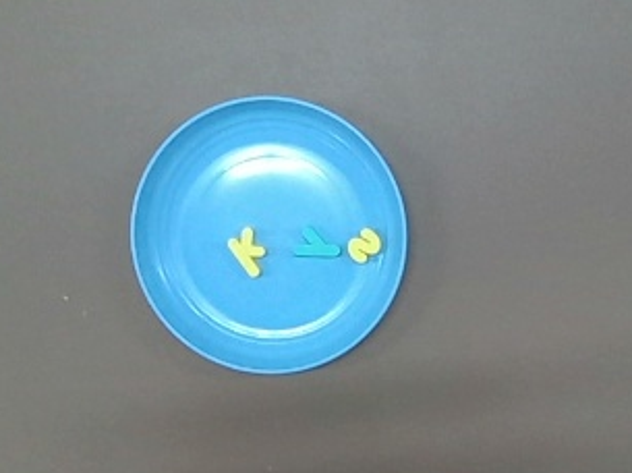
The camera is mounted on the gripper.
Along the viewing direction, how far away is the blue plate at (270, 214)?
approximately 59 cm
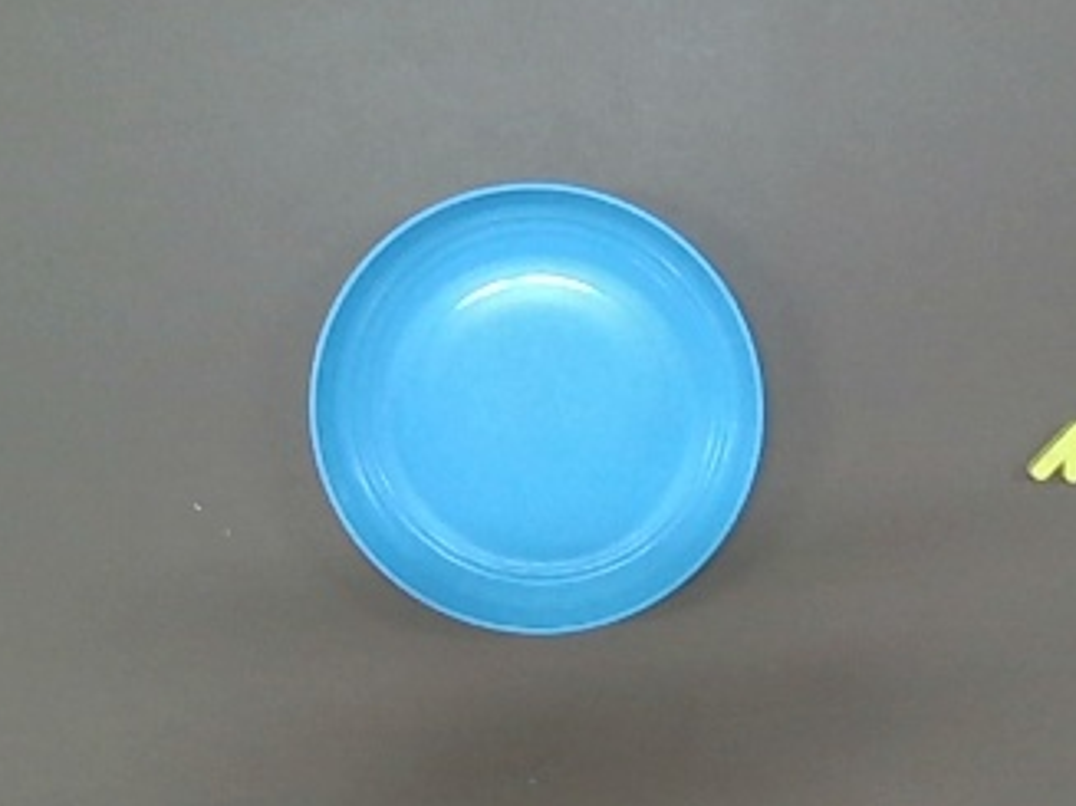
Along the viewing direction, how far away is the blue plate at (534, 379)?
approximately 57 cm
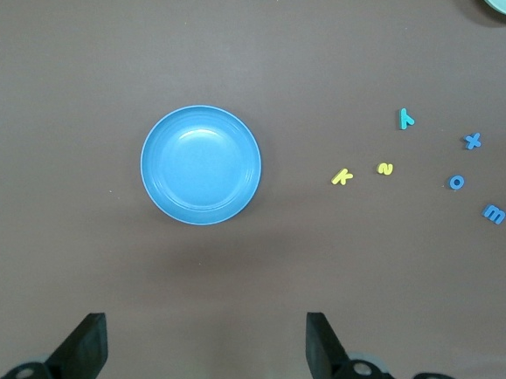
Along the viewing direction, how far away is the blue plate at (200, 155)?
approximately 57 cm
